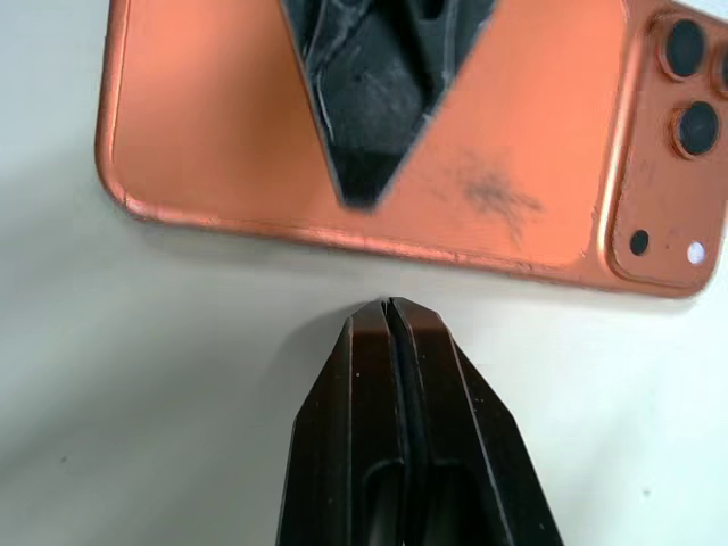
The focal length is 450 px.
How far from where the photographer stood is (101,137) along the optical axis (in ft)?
0.265

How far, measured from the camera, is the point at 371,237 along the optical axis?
9.6 cm

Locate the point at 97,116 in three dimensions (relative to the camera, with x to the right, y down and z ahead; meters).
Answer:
(-0.048, -0.029, 0.082)

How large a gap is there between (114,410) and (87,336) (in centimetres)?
1.5

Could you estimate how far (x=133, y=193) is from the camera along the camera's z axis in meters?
0.083

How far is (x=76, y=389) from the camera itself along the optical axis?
86 millimetres

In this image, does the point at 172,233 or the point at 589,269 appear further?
the point at 589,269

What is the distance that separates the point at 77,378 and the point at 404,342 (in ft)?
0.210

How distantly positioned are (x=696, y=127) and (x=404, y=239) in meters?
0.089

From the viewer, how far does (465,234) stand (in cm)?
10.3

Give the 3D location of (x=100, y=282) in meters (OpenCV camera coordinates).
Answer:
(-0.050, 0.002, 0.088)

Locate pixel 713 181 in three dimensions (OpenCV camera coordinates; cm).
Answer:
(9.9, -2.5, 12.3)

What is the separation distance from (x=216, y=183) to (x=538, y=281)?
82 millimetres

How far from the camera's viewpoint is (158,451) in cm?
8.7

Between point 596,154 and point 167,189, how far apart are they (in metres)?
0.102

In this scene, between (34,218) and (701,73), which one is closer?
(34,218)

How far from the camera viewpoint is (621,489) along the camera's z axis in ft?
0.396

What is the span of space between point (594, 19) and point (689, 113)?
3.7cm

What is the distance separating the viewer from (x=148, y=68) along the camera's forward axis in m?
0.080

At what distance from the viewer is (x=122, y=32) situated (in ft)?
0.257
